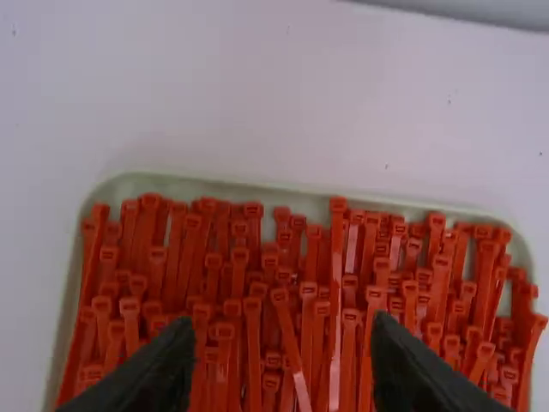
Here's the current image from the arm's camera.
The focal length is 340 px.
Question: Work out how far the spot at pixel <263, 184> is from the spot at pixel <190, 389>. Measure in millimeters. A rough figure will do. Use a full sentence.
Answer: The spot at pixel <190, 389> lies at a distance from the spot at pixel <263, 184> of about 120 mm.

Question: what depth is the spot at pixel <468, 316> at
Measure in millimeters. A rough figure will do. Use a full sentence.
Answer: From the lens, the spot at pixel <468, 316> is about 193 mm away.

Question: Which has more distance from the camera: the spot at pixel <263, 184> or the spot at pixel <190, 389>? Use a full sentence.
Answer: Checking the spot at pixel <190, 389> against the spot at pixel <263, 184>, the farther from the camera turns out to be the spot at pixel <263, 184>.

